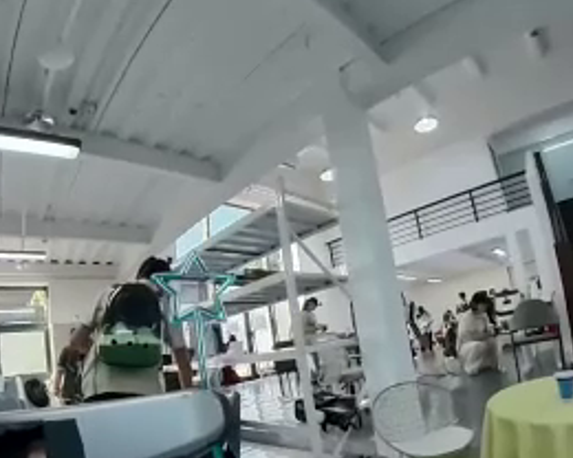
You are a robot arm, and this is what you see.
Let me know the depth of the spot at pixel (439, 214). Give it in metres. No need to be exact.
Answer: 7.2m.
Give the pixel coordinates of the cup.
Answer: (565, 384)
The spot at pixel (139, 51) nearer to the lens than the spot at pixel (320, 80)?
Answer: Yes.
